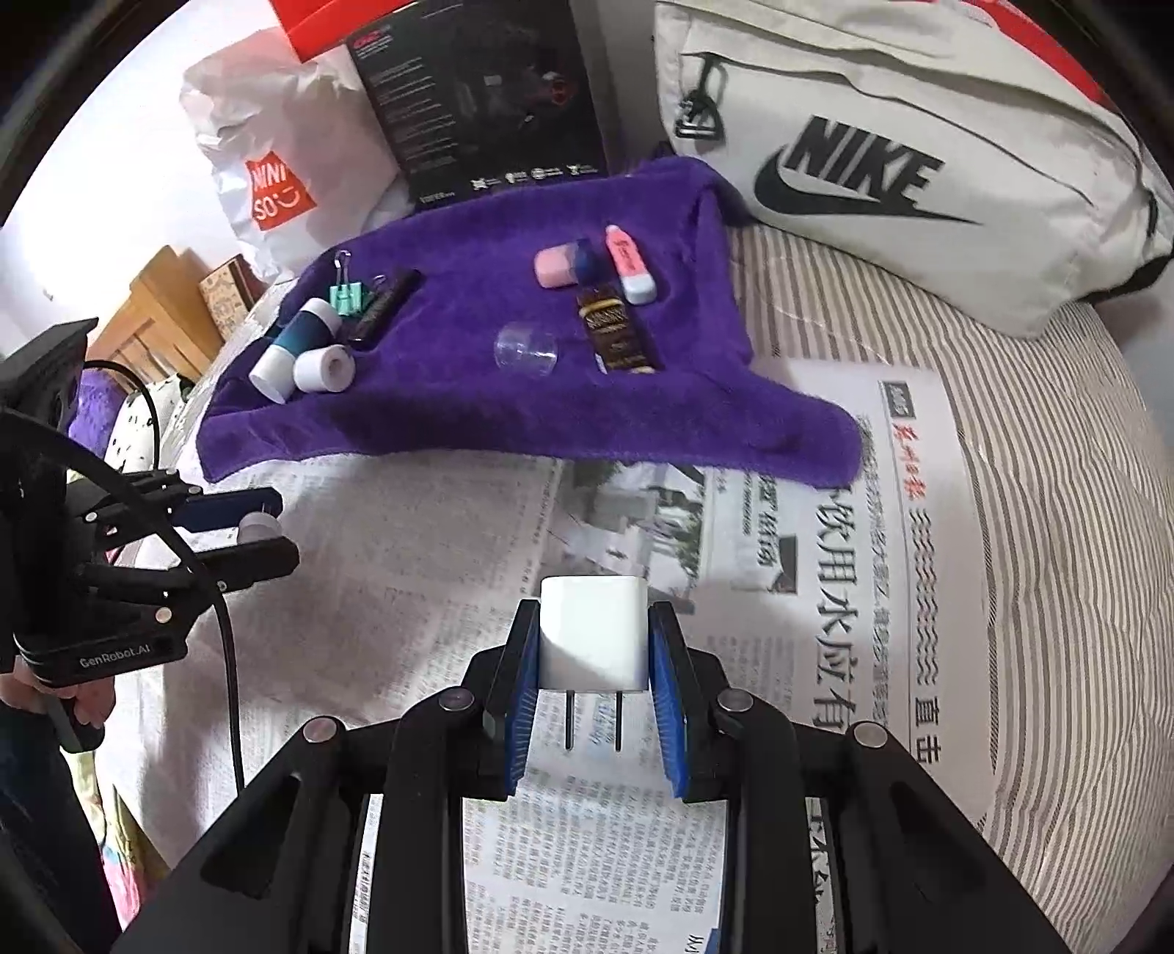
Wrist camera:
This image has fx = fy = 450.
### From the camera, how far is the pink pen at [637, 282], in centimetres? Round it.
Approximately 22 centimetres.

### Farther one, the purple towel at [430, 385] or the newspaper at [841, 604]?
The purple towel.

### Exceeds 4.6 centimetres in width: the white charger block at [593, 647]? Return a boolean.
False

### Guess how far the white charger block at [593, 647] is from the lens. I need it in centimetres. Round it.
Approximately 10 centimetres.

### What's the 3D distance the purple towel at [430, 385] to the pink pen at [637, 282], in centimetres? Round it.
Approximately 12 centimetres.

